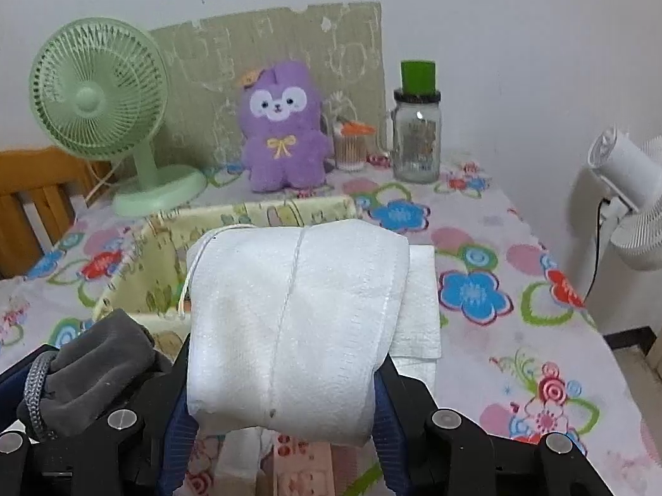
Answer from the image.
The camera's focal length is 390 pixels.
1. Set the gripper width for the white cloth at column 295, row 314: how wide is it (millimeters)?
About 54 mm, judging by the image.
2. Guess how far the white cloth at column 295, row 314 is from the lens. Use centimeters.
I'd say 10 cm.
